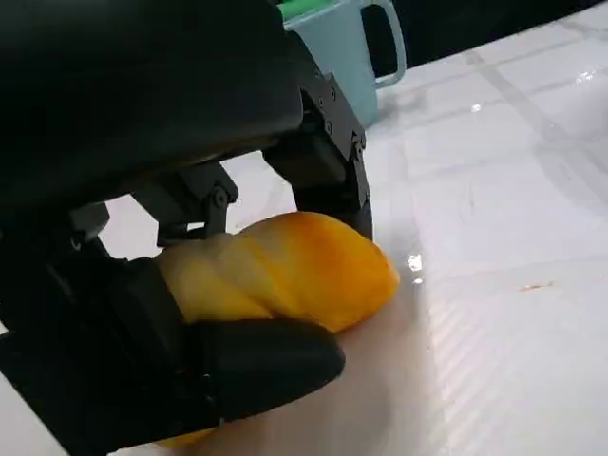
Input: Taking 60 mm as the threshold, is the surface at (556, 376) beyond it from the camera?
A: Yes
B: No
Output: A
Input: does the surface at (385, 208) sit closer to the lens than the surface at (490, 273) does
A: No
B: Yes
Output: A
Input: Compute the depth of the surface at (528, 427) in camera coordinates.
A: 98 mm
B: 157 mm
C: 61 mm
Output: A
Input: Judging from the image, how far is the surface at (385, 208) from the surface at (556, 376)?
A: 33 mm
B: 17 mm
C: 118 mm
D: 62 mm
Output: C
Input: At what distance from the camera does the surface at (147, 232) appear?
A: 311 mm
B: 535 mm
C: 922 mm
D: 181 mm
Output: A
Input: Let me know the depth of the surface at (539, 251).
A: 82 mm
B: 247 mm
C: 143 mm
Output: C
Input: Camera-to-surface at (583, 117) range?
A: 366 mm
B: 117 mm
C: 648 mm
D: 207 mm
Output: D
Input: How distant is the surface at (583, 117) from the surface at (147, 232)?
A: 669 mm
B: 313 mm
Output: B
